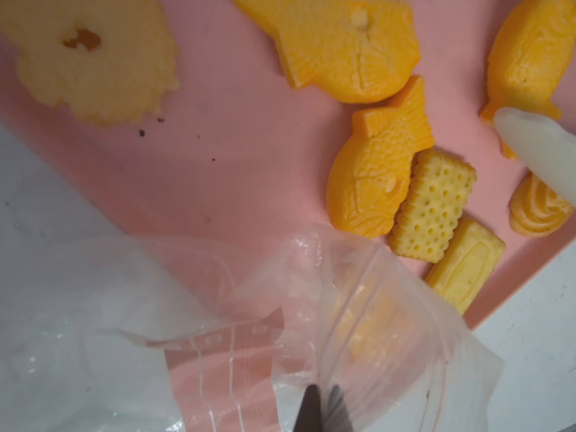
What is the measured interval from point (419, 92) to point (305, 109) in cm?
4.7

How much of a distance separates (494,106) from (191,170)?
0.136 meters

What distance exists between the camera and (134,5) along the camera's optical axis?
0.274 ft

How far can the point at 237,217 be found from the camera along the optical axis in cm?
11.8

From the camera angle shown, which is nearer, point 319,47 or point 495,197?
point 319,47

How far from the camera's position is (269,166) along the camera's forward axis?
0.115 metres

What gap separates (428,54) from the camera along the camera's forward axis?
118 millimetres

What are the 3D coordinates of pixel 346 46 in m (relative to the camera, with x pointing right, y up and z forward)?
(0.020, 0.053, 0.098)

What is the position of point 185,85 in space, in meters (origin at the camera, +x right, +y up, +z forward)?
(-0.033, 0.040, 0.099)

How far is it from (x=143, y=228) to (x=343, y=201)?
0.076 m

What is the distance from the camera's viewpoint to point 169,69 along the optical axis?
0.090 meters

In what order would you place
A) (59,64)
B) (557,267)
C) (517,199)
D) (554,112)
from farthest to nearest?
(557,267) → (517,199) → (554,112) → (59,64)

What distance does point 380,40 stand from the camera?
10.0 centimetres

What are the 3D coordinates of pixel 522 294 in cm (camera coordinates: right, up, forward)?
(16.5, -5.2, 19.7)

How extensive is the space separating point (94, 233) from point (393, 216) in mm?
123

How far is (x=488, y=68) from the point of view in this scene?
0.128m

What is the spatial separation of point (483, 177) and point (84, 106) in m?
0.170

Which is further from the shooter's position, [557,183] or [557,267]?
[557,267]

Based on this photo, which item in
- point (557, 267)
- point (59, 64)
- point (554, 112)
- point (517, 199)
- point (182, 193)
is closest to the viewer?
point (59, 64)

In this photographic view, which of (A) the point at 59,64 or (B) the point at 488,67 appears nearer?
(A) the point at 59,64

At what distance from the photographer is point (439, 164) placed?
0.421 ft

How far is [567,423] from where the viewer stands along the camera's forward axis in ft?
0.976

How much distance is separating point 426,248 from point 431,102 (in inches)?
2.47
